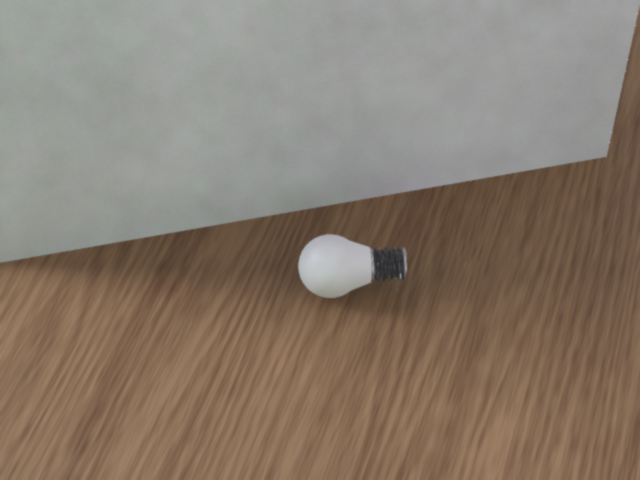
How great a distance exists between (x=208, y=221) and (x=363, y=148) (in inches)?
2.38

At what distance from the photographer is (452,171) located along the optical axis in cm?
56.2

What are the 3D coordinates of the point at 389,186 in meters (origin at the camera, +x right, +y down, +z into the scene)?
(0.025, -0.019, 0.559)

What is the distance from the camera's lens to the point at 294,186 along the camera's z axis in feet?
1.79

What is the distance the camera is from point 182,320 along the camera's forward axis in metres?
0.52

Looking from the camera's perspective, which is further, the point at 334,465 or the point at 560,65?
the point at 560,65

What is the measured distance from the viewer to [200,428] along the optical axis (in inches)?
19.22

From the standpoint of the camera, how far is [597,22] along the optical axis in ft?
1.73

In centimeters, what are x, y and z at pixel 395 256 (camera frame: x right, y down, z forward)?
(2.5, 0.6, 52.1)

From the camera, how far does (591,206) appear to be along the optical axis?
56.0 cm

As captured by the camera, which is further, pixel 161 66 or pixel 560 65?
pixel 560 65

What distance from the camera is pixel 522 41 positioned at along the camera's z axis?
0.53 m

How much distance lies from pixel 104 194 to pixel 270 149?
58 millimetres

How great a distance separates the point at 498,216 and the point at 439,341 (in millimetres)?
63

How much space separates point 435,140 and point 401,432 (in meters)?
0.11

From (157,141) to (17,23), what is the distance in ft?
0.23

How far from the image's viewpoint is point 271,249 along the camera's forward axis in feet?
1.78

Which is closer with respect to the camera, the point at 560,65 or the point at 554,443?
the point at 554,443

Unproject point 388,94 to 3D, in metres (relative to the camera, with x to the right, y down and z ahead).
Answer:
(0.023, -0.049, 0.526)

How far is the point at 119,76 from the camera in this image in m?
0.49

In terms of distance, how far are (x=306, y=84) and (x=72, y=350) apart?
0.382 ft
